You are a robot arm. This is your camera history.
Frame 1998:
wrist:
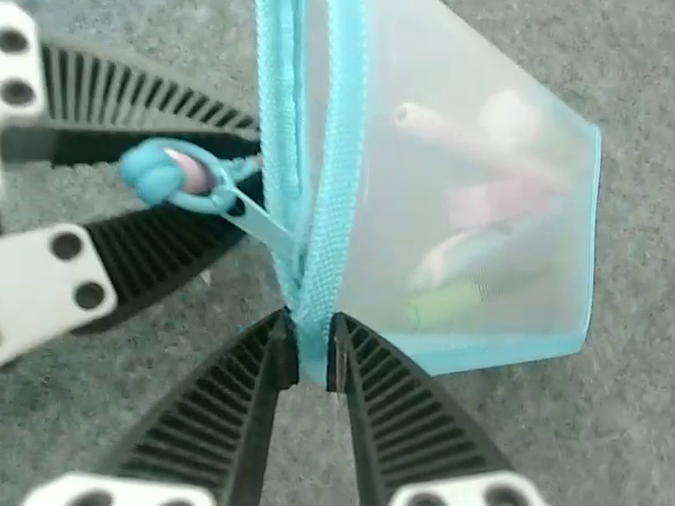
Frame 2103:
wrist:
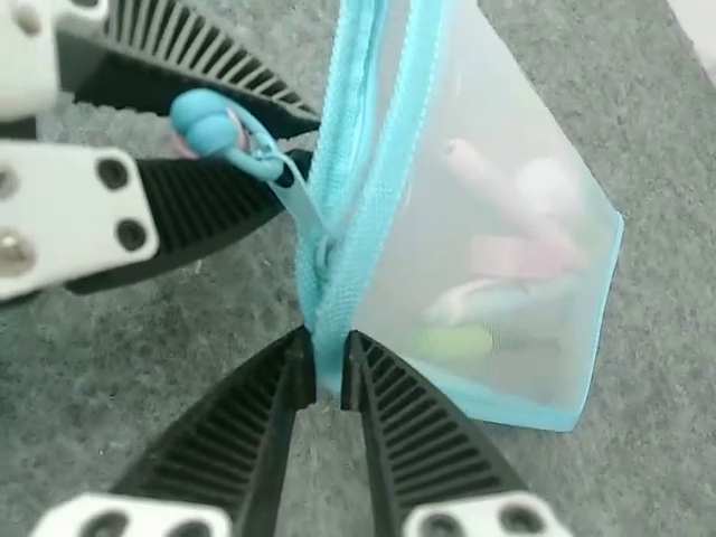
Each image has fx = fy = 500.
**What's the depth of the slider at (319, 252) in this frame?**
about 12.9 cm

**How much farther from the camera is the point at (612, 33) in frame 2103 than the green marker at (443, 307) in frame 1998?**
9.1 cm

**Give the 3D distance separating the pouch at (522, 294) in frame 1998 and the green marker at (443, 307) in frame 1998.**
about 4.5 cm

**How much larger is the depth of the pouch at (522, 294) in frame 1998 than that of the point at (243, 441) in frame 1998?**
about 17.3 cm

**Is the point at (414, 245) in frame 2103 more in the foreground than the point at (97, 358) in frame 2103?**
no

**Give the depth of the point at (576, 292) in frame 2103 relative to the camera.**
about 27.0 cm

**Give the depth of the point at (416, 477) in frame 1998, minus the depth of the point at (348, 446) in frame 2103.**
-14.2 cm

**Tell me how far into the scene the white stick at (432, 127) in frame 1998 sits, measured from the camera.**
about 25.4 cm

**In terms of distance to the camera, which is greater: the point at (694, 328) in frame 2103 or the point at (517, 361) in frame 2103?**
the point at (694, 328) in frame 2103

